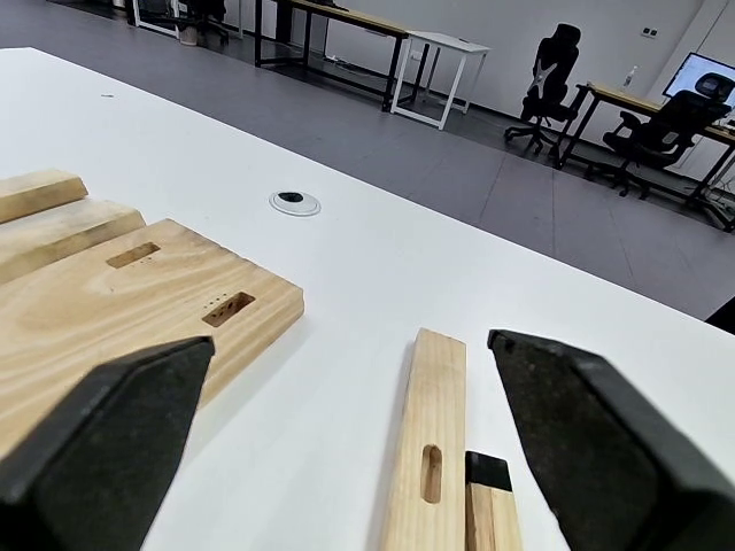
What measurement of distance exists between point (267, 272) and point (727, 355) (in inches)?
16.90

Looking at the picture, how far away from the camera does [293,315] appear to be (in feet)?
0.81

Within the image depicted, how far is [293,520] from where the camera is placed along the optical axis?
0.551 feet

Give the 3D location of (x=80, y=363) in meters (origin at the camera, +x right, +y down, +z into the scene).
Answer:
(-0.140, 0.030, 0.174)

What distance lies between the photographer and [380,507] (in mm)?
179

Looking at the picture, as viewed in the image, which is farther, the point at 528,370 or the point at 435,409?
the point at 435,409

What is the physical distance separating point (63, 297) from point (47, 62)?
1.960ft

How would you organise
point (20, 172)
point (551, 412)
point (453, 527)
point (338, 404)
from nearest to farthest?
1. point (551, 412)
2. point (453, 527)
3. point (338, 404)
4. point (20, 172)

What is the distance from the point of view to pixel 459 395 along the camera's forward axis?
0.21 meters

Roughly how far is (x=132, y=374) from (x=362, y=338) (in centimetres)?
19.6

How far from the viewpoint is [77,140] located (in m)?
0.38

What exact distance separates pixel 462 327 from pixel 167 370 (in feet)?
0.80

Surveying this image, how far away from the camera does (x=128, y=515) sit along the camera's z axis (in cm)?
6.3

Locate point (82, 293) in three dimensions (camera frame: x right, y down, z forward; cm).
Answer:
(-16.5, -0.6, 20.5)

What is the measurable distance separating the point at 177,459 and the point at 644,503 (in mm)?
89

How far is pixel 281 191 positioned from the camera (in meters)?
0.39

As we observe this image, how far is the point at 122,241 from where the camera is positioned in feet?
0.80

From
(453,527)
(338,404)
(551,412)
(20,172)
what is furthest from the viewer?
(20,172)

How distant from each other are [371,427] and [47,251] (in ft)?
0.80

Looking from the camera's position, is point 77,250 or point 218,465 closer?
point 218,465

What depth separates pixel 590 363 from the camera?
0.07 meters

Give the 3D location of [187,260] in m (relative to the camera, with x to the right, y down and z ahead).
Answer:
(-0.121, -0.030, 0.241)

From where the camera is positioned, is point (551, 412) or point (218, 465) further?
point (218, 465)
